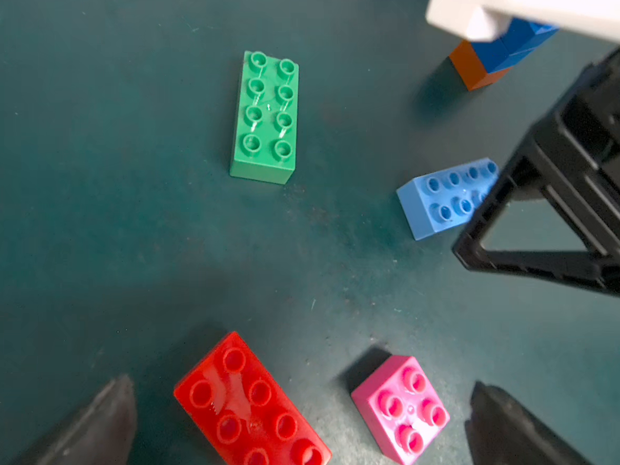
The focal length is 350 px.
Q: Looking at this image, which object is farther from the gripper's fingertips: the red brick at pixel <253, 425> or the orange-and-blue stem at pixel <497, 53>? Answer in JSON.
A: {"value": "orange-and-blue stem"}
Q: Hey, can you tell whether the gripper is left or right of the pink brick at pixel <401, 408> in this picture? Answer in JSON.
A: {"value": "left"}
Q: gripper needs to close in on the pink brick at pixel <401, 408> — up or down in the frame? Answer in JSON.
A: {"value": "down"}
Q: Would getting the pink brick at pixel <401, 408> to the orange-and-blue stem at pixel <497, 53> involve moving it closer to the camera or farther from the camera? Answer in JSON.
A: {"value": "farther"}
